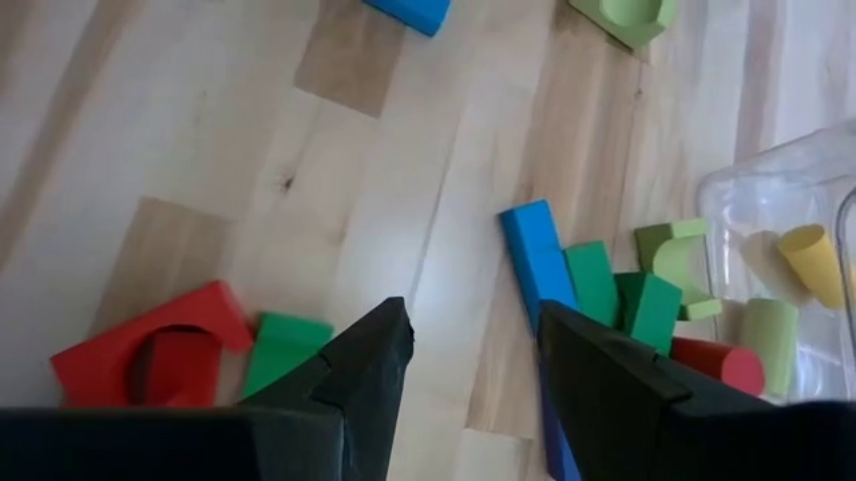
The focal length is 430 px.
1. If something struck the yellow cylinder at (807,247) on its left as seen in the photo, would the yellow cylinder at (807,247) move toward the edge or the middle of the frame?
the edge
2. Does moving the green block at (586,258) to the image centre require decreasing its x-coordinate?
yes
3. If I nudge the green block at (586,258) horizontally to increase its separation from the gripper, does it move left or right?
right
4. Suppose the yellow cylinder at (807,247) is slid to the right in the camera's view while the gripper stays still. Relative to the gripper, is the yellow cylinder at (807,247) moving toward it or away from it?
away from it
